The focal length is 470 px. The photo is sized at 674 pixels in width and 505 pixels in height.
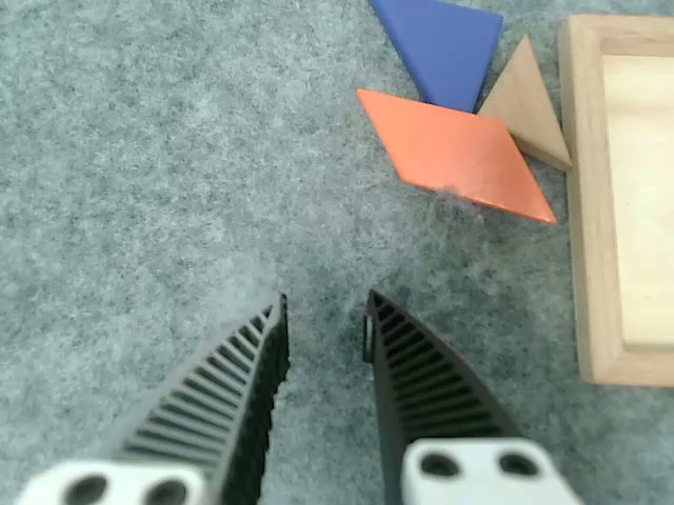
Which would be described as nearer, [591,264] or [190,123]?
[591,264]

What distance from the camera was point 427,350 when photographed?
10.7 centimetres

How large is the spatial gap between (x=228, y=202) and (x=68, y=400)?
74mm

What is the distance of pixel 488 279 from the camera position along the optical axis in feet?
0.470

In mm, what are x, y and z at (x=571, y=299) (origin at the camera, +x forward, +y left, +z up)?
(142, -70, -13)

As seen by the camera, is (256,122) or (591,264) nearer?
(591,264)

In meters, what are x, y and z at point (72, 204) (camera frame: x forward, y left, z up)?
(0.152, 0.084, 0.016)

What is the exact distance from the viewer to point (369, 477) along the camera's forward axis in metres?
0.133

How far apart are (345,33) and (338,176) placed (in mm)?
51

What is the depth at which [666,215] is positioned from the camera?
144mm

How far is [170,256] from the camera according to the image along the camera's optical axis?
0.148 m

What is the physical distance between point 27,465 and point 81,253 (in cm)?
6.3

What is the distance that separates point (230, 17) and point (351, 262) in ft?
0.313

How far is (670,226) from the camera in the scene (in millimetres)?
143

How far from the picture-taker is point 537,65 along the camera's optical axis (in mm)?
158

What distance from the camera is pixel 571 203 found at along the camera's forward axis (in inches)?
5.71

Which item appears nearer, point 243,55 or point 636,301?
point 636,301

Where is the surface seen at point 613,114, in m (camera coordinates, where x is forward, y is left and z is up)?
(0.152, -0.088, 0.045)

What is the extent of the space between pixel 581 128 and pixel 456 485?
118 mm

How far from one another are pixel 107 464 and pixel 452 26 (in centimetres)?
15.1

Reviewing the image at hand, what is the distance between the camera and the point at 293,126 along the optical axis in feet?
0.511
